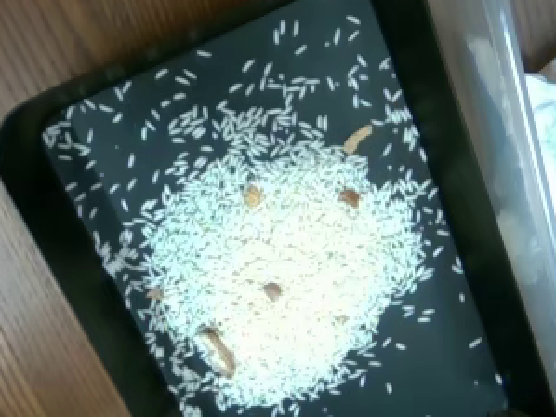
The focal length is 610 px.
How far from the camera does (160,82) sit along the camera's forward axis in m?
0.279

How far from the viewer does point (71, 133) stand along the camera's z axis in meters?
0.282

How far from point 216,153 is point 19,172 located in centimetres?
9.7

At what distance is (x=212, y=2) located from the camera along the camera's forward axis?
274 mm

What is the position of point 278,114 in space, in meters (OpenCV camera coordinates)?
(-0.001, -0.044, 0.288)

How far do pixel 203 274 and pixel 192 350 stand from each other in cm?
4.5

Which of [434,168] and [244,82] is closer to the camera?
[244,82]

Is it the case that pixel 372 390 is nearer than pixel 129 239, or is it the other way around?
pixel 129 239

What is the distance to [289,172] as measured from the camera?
0.971 feet

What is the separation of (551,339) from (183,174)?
6.81 inches

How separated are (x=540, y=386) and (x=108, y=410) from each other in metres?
0.232

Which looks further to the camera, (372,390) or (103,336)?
(372,390)

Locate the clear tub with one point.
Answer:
[488, 162]

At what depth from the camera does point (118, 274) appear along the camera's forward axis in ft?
1.003

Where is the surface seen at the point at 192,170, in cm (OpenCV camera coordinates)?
(-4.2, -1.9, 29.2)

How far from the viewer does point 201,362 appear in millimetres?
323

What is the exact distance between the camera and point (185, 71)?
27.9 cm

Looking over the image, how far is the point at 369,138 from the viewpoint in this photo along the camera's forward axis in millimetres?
295
